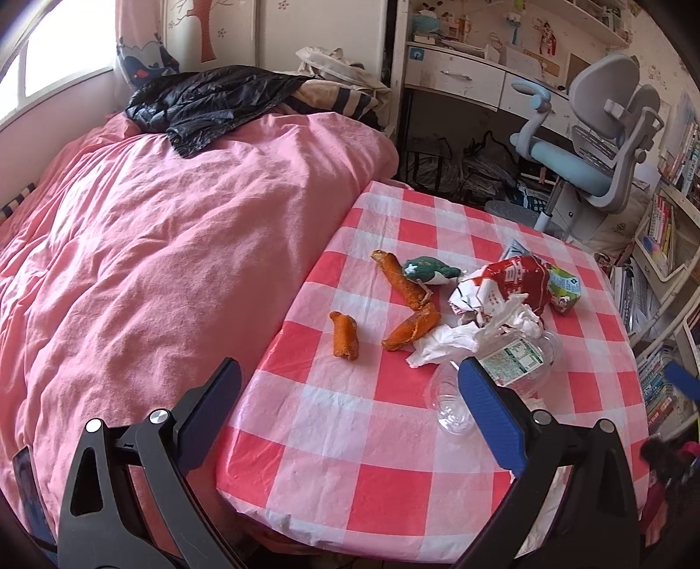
How far away does the checked table at [350, 438] sit from the point where this was shot? Round it. Tell me briefly. Answer: Approximately 7 inches.
Which object, the surface at [255, 150] or the surface at [262, 264], has more distance to the camera? Tell me briefly. Answer: The surface at [255, 150].
What distance is the surface at [271, 477] from the camera at? Round it. Tell me briefly. Answer: The camera is 6 inches from the surface at [271, 477].
Quick one: the surface at [293, 107] or the surface at [442, 324], which is farther out from the camera? Tell me briefly. Answer: I'd go with the surface at [293, 107].
How far away does the surface at [213, 316] sit from the point where this was shot? Round it. Tell me briefly. Answer: It's roughly 8 inches from the lens.
how far away is the checked table at [350, 438] from the surface at [442, 324]
Round it. Tell me briefly. Answer: My estimate is 6 inches.
How far off is the surface at [210, 220] from whoever took this picture? Round it. Tell me briefly. Answer: I'd say 11 inches.
